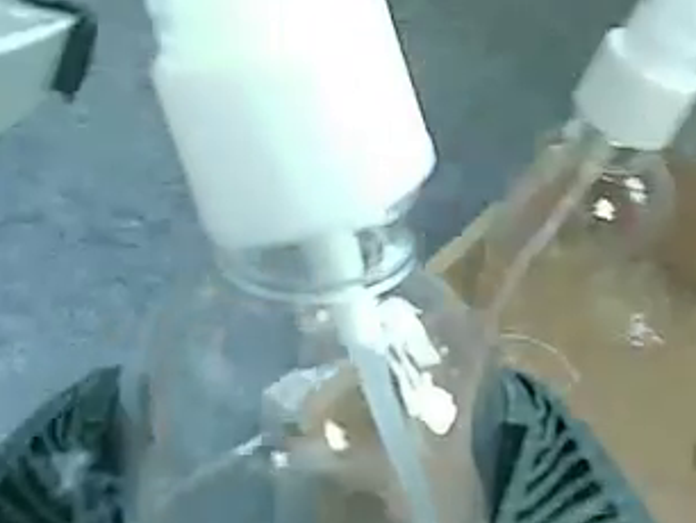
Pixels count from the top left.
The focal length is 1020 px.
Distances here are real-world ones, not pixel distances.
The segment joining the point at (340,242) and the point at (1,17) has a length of 0.089 m.
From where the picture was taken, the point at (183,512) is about 0.104 m away.
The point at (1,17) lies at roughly 0.152 m from the camera.
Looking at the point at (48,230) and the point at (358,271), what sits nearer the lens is the point at (358,271).
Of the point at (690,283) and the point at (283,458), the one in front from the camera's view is the point at (283,458).
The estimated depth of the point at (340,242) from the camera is 0.089 m.
